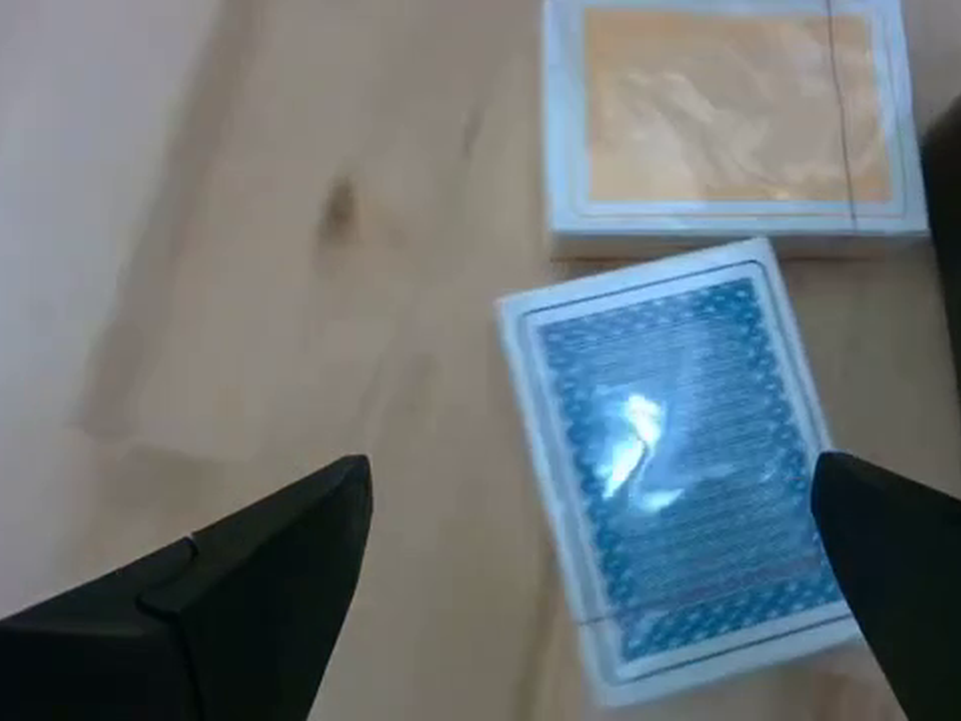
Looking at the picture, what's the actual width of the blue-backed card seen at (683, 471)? I'd say 6.3 centimetres.
